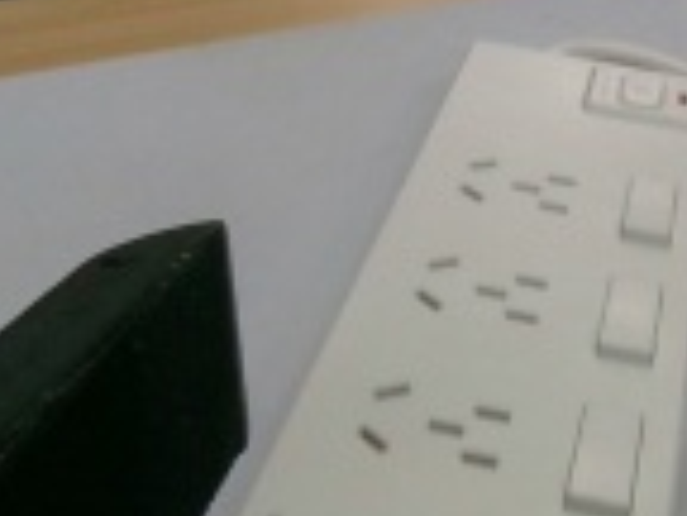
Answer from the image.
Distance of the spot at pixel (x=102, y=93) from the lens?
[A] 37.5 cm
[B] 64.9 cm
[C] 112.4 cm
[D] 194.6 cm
[A] 37.5 cm

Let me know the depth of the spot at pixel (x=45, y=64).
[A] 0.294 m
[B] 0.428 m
[B] 0.428 m

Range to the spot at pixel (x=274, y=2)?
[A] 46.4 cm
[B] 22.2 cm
[A] 46.4 cm

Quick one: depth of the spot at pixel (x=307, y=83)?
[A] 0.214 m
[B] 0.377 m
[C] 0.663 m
[B] 0.377 m

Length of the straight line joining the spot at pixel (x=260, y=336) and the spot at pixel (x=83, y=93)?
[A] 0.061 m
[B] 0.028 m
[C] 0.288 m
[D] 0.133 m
[D] 0.133 m

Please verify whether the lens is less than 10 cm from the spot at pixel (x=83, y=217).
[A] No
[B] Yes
[A] No

